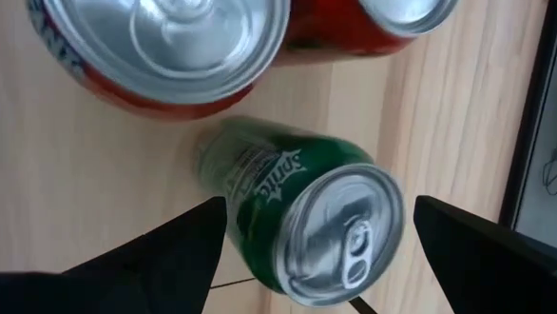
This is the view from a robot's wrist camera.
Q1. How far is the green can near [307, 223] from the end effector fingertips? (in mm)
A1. ~15 mm

